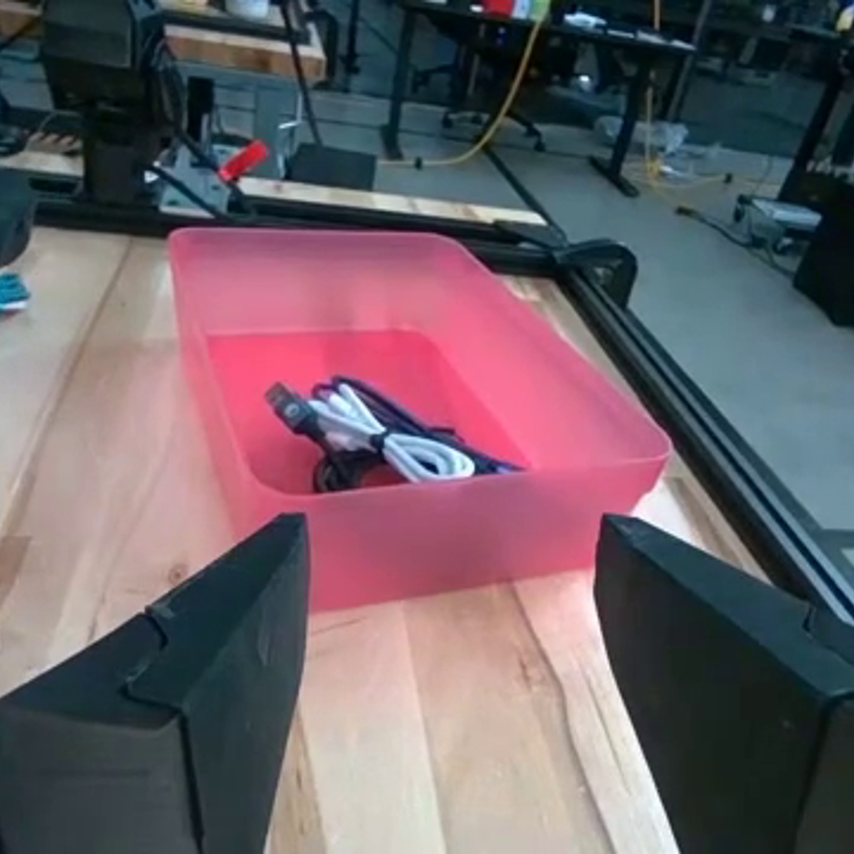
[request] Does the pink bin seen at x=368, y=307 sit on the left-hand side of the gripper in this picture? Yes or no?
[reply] Yes.
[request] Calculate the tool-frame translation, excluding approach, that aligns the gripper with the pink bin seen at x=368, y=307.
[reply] Left: 3.0 cm, then down: 5.2 cm.
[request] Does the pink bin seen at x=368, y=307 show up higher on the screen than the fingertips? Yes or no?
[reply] Yes.
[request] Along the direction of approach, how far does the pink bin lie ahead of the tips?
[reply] Approx. 42.5 cm.
